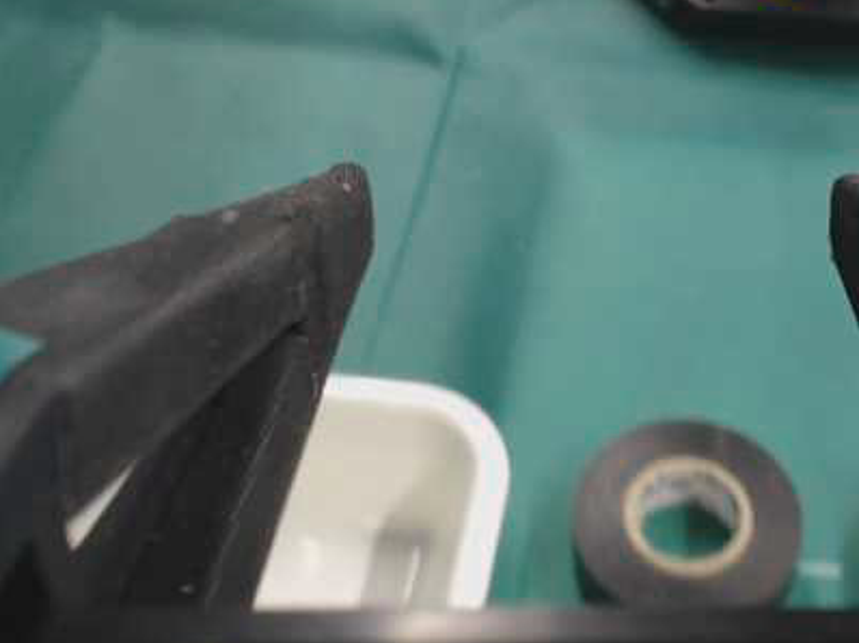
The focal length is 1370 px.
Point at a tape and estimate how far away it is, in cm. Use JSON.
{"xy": [659, 467], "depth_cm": 41.6}
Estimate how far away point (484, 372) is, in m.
0.469
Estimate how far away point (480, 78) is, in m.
0.589
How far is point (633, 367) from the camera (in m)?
0.469
